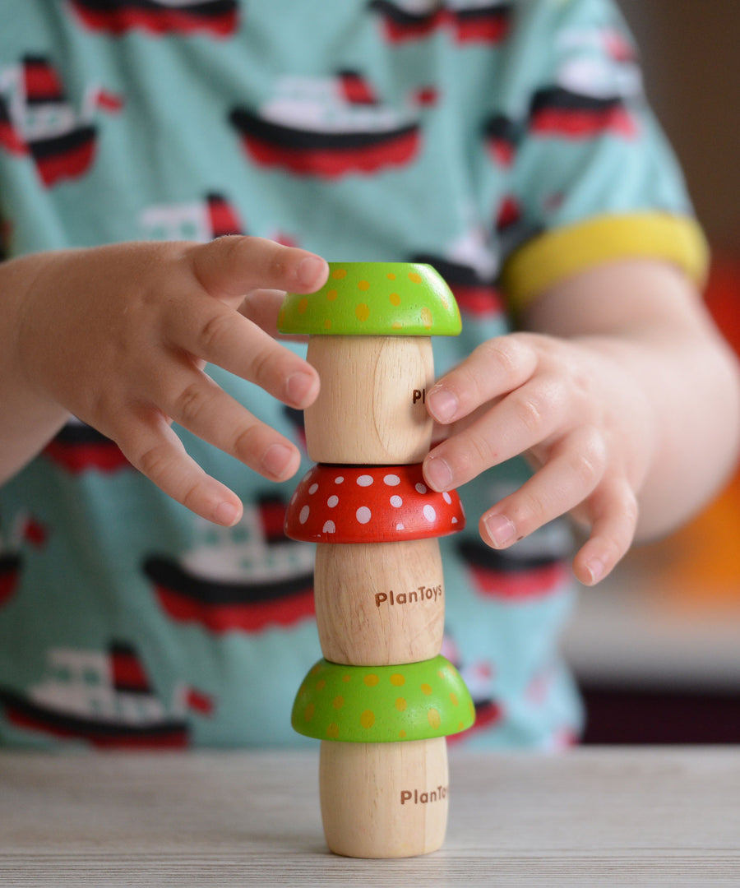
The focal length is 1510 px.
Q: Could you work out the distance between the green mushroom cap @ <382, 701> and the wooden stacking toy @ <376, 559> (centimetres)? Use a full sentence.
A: The green mushroom cap @ <382, 701> and the wooden stacking toy @ <376, 559> sit about 3.9cm from each other.
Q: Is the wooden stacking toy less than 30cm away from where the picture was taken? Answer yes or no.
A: No.
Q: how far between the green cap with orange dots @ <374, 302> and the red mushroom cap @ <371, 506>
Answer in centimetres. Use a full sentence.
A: In the real scene, the green cap with orange dots @ <374, 302> and the red mushroom cap @ <371, 506> are separated by 5.5cm, point to point.
